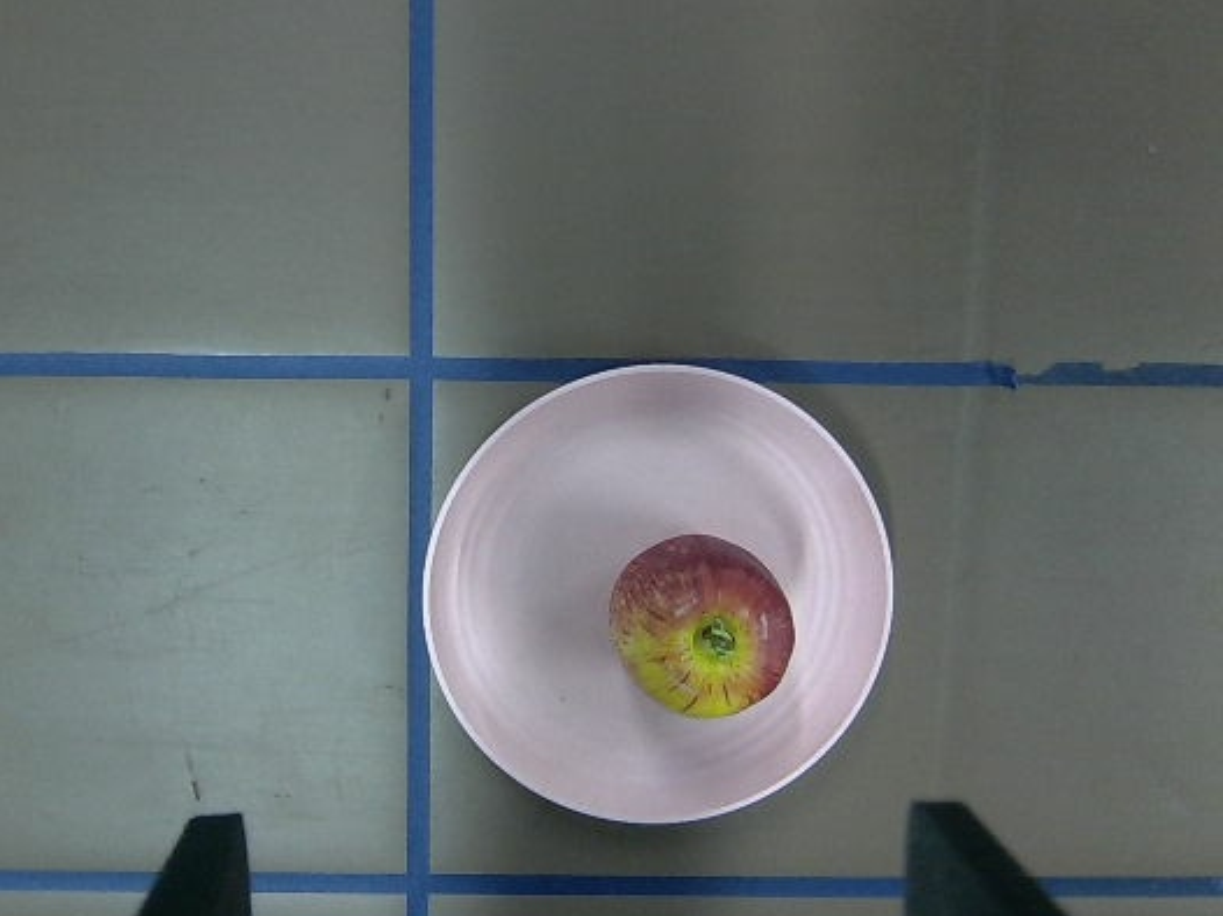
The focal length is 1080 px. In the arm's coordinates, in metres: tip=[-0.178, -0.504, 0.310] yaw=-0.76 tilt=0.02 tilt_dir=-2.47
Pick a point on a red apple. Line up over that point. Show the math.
Red apple: at (698, 612)
Where the gripper would land: (516, 490)
Error right in the image ≈ 0.068 m
Error up in the image ≈ -0.038 m
Image right, in the arm's axes = (cos(yaw), sin(yaw)) = (cos(-0.76), sin(-0.76)) = (0.725, -0.689)
Image up, in the arm's axes = (-sin(yaw), cos(yaw)) = (0.689, 0.725)
Move = error right × image right + error up × image up = 0.068 × (0.725, -0.689) + (-0.038) × (0.689, 0.725) = (0.023, -0.074) m
Target = tip + move = (-0.178, -0.504) + (0.023, -0.074) = (-0.155, -0.578) m
Distance to move = √(0.023² + (-0.074)²) = 0.077 m
Lined up already (within 0.02 m)? 0.077 ≥ 0.02, so no
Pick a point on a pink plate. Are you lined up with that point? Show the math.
Pink plate: at (631, 456)
Where the gripper would land: (516, 490)
Error right in the image ≈ 0.051 m
Error up in the image ≈ 0.014 m
Image right, in the arm's axes = (cos(yaw), sin(yaw)) = (cos(-0.76), sin(-0.76)) = (0.725, -0.689)
Image up, in the arm's axes = (-sin(yaw), cos(yaw)) = (0.689, 0.725)
Move = error right × image right + error up × image up = 0.051 × (0.725, -0.689) + 0.014 × (0.689, 0.725) = (0.047, -0.025) m
Target = tip + move = (-0.178, -0.504) + (0.047, -0.025) = (-0.131, -0.529) m
Distance to move = √(0.047² + (-0.025)²) = 0.053 m
Lined up (within 0.02 m)? 0.053 ≥ 0.02, so no
